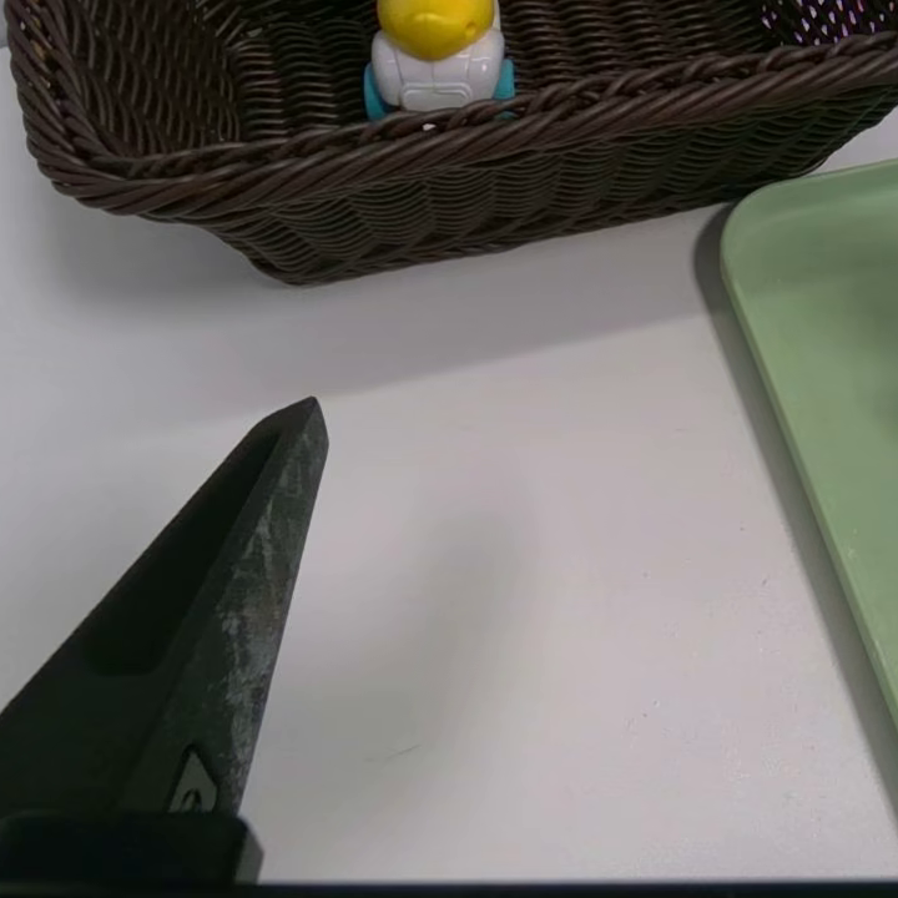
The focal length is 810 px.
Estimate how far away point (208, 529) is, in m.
0.091
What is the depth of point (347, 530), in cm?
27.5
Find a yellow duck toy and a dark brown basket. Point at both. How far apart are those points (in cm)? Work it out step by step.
Yellow duck toy: at (442, 66), depth ≈ 29.0 cm
Dark brown basket: at (197, 126), depth ≈ 29.5 cm
Offset in the image plane ≈ 9.3 cm
Depth offset = 29.5 - 29.0 = 0.5 cm
Total distance = sqrt(offset in the image plane^2 + depth offset^2) = sqrt(9.3^2 + 0.5^2) = 9.3 cm
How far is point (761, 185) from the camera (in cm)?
31.8
